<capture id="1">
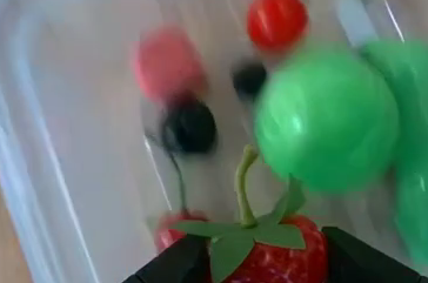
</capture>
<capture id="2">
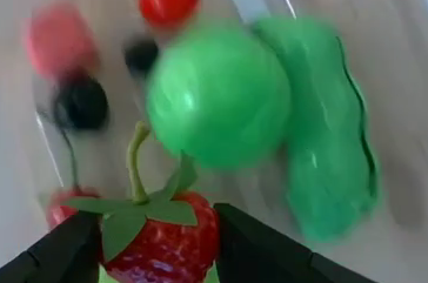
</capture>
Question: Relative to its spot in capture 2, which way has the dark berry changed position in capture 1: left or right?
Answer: right

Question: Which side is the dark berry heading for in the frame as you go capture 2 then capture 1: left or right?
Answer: right

